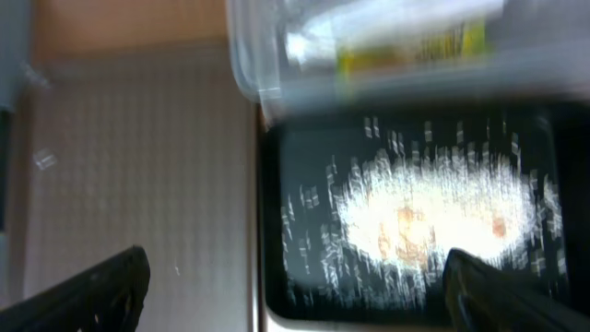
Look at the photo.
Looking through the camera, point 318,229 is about 29.5 centimetres away.
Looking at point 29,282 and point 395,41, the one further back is point 29,282.
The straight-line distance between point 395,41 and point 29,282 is 48.1 centimetres.
